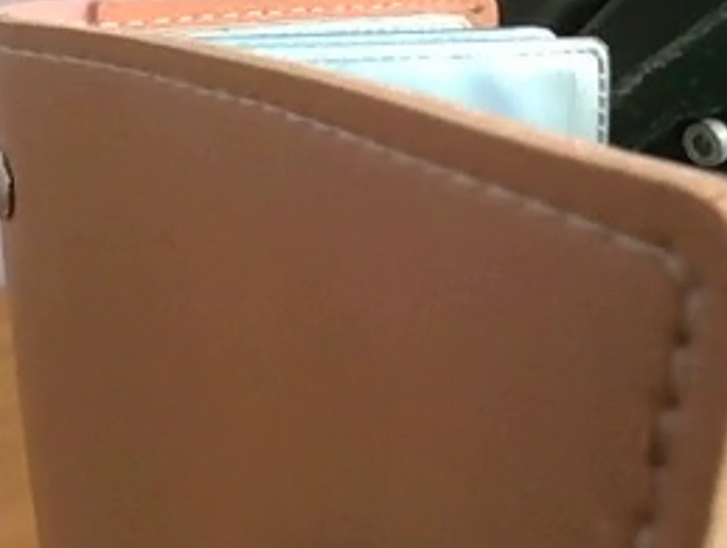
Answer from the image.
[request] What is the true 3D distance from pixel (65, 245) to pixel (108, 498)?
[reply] About 29 mm.
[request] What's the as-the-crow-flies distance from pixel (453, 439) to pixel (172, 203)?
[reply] About 37 mm.
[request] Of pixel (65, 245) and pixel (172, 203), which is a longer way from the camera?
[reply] The more distant is pixel (65, 245).
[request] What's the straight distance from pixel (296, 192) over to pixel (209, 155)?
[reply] Around 12 mm, point to point.
